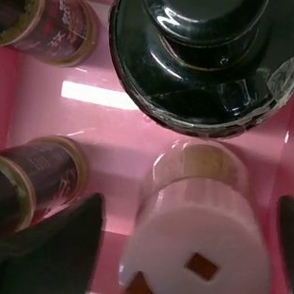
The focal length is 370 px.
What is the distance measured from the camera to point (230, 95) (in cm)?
9.7

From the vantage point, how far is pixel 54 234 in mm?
107

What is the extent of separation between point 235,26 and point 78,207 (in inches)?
3.35

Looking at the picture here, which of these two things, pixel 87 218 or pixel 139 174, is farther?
pixel 139 174

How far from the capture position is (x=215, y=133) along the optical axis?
10.6 cm

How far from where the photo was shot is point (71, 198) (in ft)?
0.677

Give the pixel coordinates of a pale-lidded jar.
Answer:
[193,258]

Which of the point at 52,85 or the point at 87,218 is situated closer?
the point at 87,218

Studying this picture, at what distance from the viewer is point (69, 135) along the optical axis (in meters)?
0.224

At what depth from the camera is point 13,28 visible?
0.455ft

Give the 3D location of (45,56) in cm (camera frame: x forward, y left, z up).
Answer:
(18.9, 4.8, 4.3)

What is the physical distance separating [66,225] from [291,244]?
73 millimetres

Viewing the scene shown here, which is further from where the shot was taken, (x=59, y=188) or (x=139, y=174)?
(x=139, y=174)

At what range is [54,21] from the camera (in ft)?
0.530

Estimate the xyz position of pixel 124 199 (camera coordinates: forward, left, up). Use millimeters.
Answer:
(223, 13, -31)

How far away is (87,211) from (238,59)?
77 millimetres

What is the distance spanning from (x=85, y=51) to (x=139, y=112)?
0.044m

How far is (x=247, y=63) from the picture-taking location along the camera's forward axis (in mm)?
92

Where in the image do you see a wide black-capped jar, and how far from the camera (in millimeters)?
(210,26), 68 millimeters
